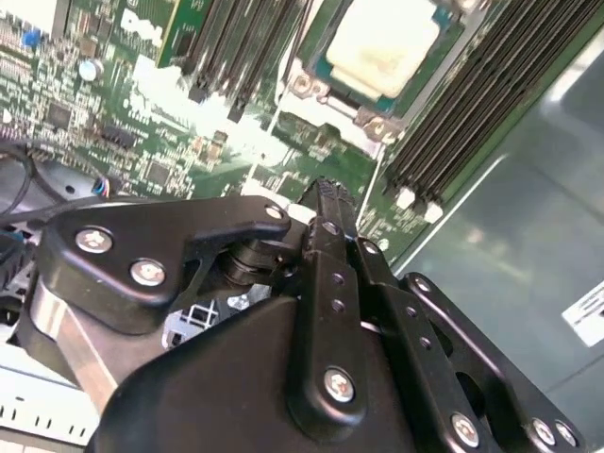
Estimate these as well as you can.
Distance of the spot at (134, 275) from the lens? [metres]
It's about 0.067 metres away.
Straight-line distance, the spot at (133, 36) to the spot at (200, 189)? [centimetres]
Estimated: 8.6 centimetres.
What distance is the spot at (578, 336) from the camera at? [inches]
5.2 inches.
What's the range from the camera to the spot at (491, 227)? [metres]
Looks like 0.194 metres.
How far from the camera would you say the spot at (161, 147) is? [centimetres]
Looks like 21.1 centimetres.
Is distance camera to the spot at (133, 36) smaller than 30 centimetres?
yep
